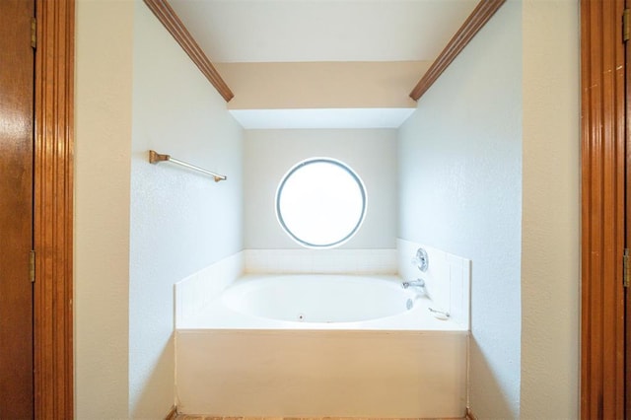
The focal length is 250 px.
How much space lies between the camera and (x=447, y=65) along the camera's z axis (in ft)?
4.60

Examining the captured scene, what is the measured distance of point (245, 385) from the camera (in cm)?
129

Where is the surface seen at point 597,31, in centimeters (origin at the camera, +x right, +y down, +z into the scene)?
(101, -64, 90)

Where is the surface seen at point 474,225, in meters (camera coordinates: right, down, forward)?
(0.74, 0.07, 1.18)

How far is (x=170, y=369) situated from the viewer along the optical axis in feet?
4.09

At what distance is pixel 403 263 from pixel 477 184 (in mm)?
1205

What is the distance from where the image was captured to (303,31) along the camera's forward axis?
1.60m

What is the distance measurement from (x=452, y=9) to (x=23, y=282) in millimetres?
2328

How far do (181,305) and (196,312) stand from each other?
171 millimetres

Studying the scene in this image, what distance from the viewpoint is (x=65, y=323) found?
93 centimetres

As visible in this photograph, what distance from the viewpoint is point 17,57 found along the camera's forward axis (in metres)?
0.86

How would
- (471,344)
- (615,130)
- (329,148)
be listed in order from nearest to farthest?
(615,130) < (471,344) < (329,148)

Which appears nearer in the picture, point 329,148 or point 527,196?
point 527,196

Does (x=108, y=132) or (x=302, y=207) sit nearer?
(x=108, y=132)

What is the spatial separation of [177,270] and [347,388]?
1.04m

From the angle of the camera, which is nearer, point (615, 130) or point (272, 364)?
point (615, 130)

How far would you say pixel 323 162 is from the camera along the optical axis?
8.09 feet

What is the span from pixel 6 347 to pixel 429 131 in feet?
7.23

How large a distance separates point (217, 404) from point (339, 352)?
0.68 metres

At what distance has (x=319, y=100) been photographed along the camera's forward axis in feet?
6.21

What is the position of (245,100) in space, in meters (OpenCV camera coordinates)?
(-0.53, -0.83, 1.92)

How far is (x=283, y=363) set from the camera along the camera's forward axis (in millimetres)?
1282

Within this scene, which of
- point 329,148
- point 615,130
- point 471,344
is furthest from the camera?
point 329,148
